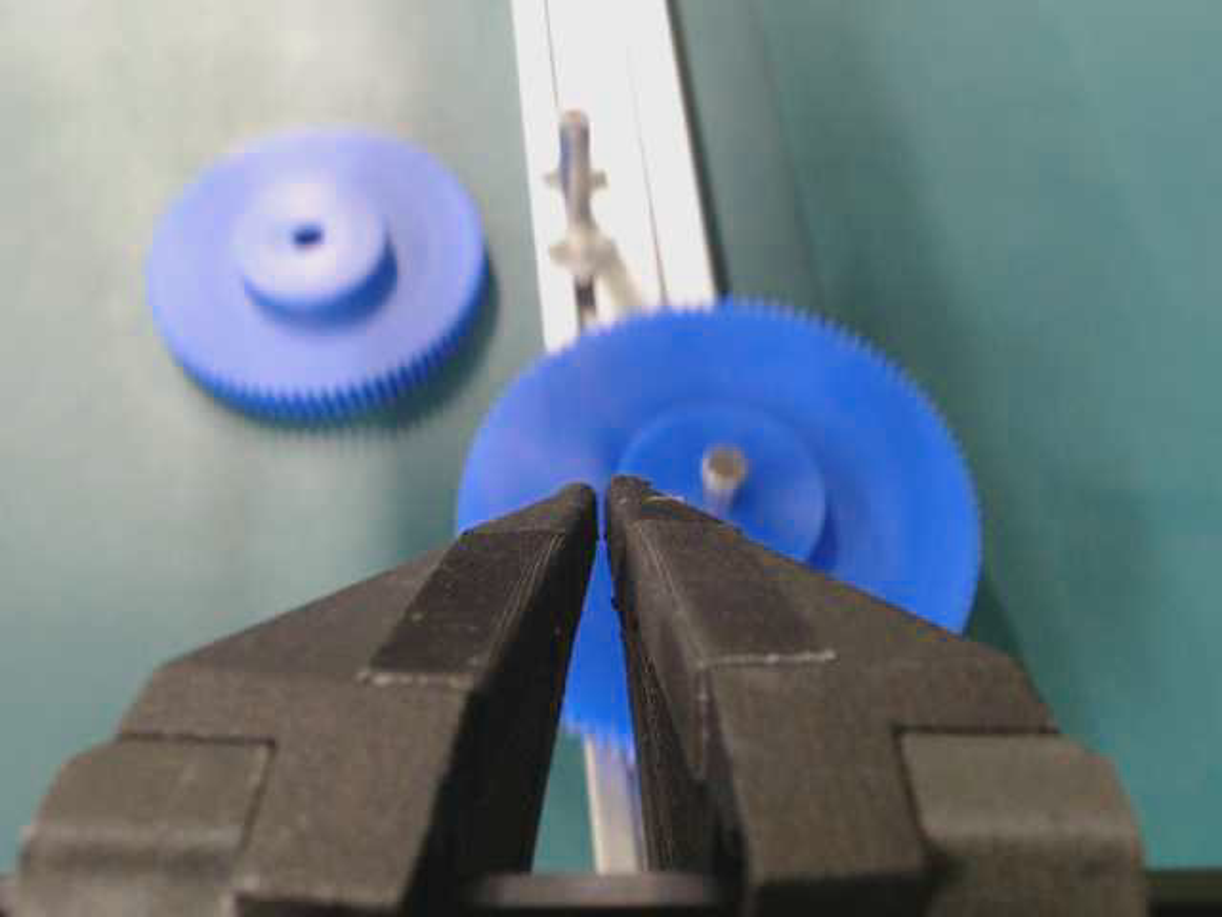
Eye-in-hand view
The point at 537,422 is 5.4cm above the table.
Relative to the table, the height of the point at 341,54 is 0.0cm.
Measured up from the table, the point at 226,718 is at 31.3cm.
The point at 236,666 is 31.0cm above the table.
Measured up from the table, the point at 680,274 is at 1.7cm.
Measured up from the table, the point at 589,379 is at 5.4cm.
